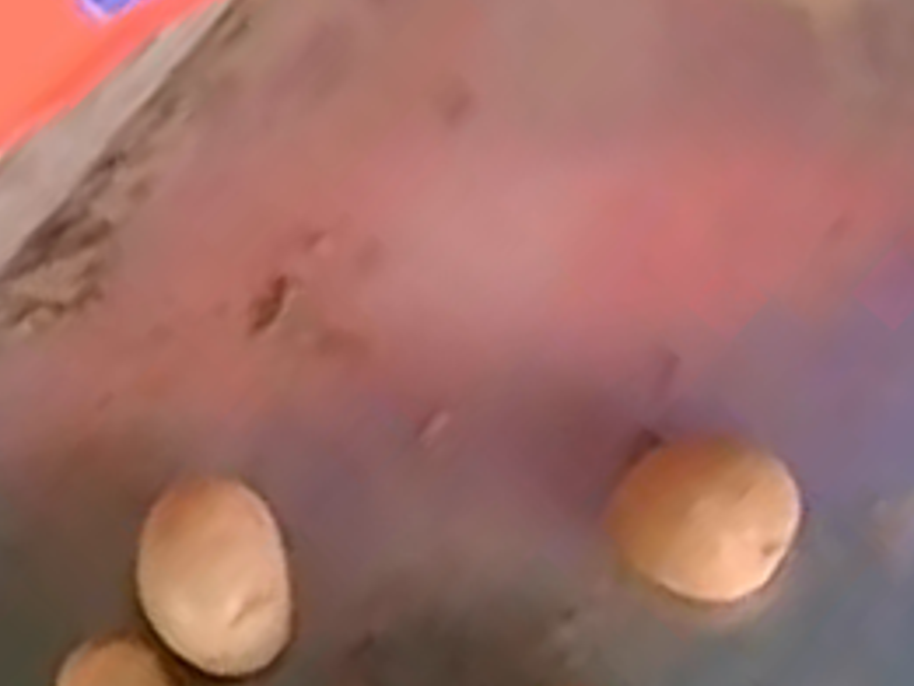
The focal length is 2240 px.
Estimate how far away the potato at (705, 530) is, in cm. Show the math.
Edge pixels: (606, 519), (802, 519)
Real span ≈ 4.9 cm
Span in pixels = 802 − 606 = 196 px
Distance = focal length × real span / span in pixels = 2240 × 4.9 / 196 = 56.0 cm
